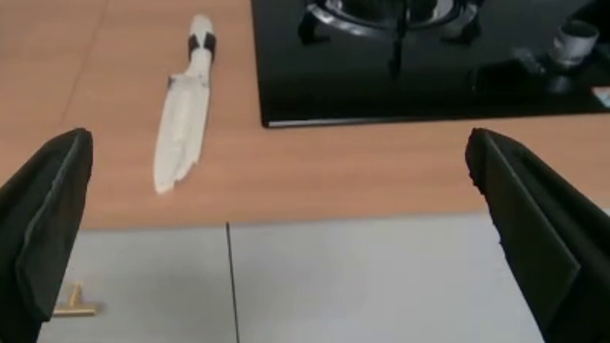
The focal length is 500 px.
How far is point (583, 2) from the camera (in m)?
0.555
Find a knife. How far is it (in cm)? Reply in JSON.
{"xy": [186, 105], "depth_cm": 44.2}
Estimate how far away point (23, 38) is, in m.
0.566
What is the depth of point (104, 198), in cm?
38.8
